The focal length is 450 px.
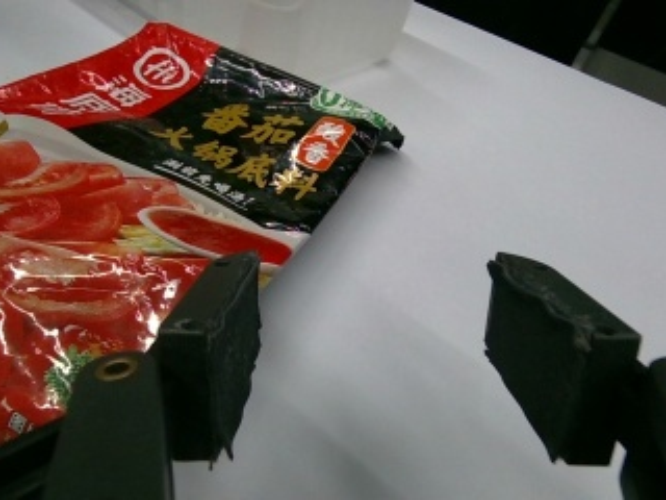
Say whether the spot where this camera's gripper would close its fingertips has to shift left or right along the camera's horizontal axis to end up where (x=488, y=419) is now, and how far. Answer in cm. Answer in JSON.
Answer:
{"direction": "right", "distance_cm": 4.3}

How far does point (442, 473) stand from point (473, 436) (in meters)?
0.017

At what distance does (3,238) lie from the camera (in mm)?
117

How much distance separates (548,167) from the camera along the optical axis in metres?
0.275

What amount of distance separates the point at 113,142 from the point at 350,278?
0.107 metres

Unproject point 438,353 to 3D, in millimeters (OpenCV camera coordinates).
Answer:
(38, 38, 165)

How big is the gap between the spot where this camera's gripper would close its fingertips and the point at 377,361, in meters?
0.057

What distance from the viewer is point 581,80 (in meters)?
0.390

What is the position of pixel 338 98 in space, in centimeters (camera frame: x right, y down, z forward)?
(0.3, -7.4, 22.0)

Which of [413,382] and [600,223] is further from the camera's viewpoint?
[600,223]

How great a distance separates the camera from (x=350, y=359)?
0.158 meters

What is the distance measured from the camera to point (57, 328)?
10.8 centimetres

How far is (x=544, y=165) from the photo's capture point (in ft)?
0.902

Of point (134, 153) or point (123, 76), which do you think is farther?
point (123, 76)

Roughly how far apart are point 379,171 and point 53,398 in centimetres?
18.0

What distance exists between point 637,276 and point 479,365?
0.359ft

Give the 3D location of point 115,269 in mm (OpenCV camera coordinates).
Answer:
(-59, 5, 122)

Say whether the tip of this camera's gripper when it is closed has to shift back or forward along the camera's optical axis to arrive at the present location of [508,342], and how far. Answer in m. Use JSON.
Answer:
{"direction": "back", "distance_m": 0.022}

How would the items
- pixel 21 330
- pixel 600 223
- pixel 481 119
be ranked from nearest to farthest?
pixel 21 330
pixel 600 223
pixel 481 119

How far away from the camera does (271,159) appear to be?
7.50 inches

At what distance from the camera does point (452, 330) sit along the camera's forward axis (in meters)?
0.174

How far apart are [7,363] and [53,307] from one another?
1.5 cm

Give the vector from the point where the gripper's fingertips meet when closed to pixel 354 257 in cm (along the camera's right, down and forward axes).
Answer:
(0.1, -0.3, 8.0)

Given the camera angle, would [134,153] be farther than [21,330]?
Yes

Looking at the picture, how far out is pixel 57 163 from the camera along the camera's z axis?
0.151 metres

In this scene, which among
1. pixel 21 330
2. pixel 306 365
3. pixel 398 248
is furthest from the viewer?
pixel 398 248

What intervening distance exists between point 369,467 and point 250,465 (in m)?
0.035
